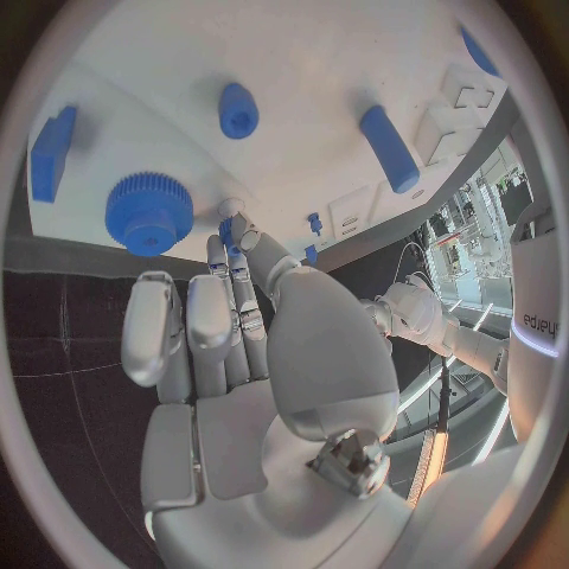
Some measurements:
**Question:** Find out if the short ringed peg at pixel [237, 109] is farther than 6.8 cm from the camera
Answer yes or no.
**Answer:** no

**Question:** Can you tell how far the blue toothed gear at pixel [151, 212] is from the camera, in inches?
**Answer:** 2.9 in

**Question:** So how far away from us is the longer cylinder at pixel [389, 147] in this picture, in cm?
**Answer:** 5.7 cm

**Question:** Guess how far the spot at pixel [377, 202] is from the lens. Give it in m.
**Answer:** 0.184 m

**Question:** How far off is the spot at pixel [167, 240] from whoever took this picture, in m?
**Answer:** 0.092 m

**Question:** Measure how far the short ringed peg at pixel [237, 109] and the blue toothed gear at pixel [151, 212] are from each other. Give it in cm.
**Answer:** 7.2 cm

